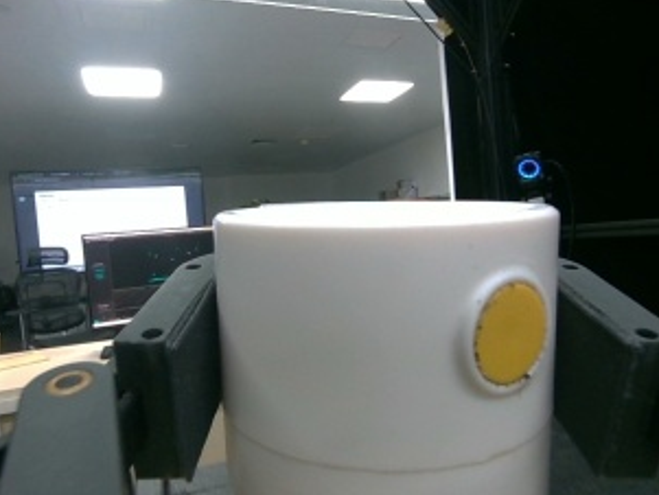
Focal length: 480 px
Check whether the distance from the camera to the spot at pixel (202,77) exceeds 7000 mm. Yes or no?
No

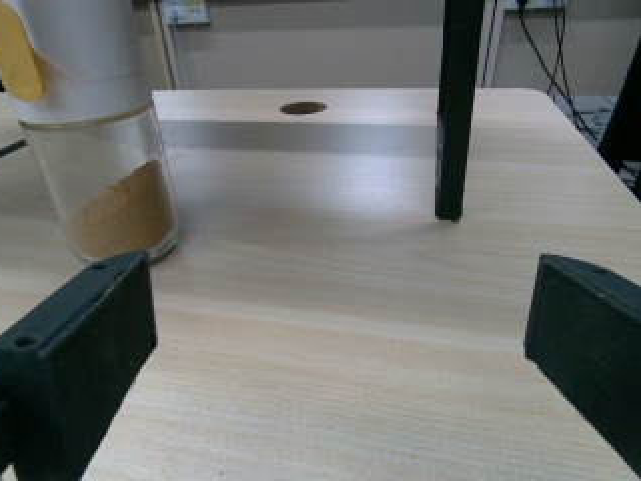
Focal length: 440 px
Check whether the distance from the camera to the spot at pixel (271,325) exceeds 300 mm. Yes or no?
No

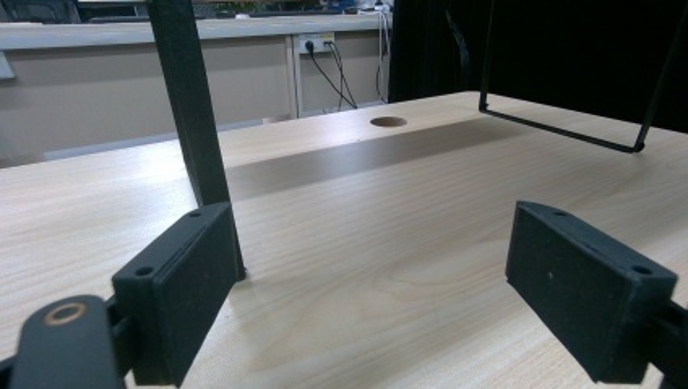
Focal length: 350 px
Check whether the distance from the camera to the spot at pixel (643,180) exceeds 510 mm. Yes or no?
No

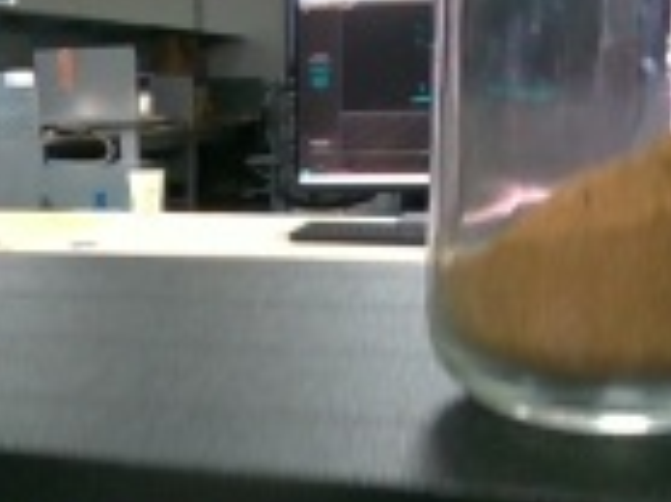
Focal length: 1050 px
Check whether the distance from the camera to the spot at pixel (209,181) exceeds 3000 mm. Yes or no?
Yes

